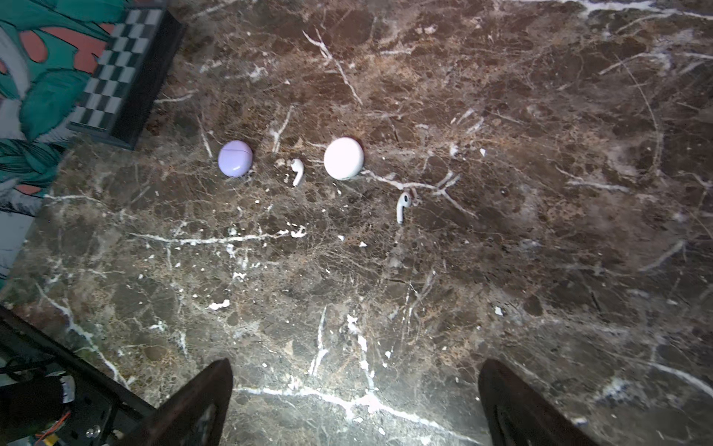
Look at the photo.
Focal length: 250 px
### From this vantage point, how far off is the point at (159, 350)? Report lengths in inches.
Roughly 13.2 in.

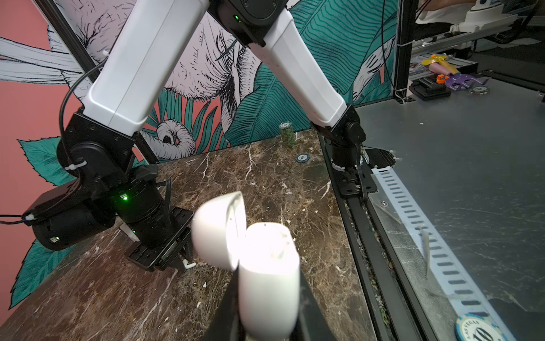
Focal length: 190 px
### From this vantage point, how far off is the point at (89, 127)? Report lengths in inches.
Roughly 7.8 in.

